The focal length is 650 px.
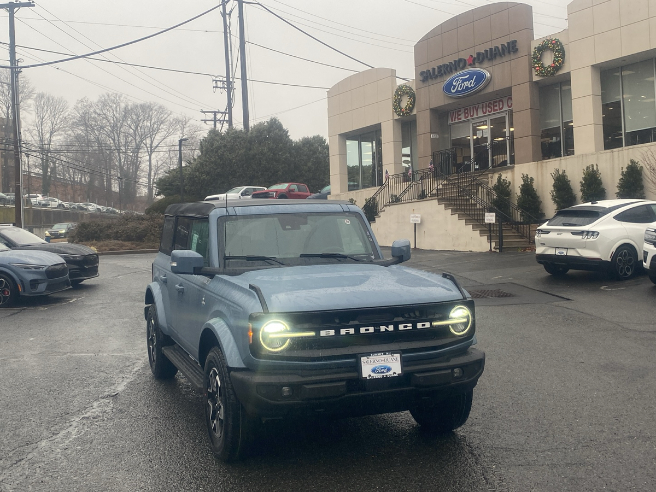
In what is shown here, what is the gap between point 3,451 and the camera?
4655mm

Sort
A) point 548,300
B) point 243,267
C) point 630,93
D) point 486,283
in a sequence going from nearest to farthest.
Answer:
point 243,267
point 548,300
point 486,283
point 630,93

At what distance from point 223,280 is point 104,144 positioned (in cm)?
7747

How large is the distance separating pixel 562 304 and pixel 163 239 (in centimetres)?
702

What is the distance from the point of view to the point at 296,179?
4819 centimetres

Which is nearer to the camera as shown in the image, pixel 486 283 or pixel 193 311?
pixel 193 311

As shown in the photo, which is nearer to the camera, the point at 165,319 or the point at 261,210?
the point at 261,210

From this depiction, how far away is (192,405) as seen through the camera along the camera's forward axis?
19.3ft

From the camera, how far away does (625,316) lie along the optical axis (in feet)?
32.2

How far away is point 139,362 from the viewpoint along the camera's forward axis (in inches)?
305

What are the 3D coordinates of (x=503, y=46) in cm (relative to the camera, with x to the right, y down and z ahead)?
(688, -785, 2579)

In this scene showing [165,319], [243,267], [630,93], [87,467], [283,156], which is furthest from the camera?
[283,156]

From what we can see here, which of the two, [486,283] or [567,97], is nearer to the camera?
[486,283]

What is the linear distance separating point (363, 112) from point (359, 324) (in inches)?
1206

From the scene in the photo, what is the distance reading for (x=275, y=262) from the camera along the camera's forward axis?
5181 millimetres

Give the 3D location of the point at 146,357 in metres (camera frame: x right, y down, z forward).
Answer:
(-2.29, 1.41, 8.04)

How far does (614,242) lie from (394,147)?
65.2ft

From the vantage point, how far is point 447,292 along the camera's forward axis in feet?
14.6

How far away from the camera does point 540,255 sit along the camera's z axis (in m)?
14.0

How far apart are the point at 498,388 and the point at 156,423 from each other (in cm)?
319

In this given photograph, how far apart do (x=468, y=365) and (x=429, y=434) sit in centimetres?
90

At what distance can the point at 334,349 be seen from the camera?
4.06 meters

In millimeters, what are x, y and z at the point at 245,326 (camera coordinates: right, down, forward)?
(-525, 510, 4093)
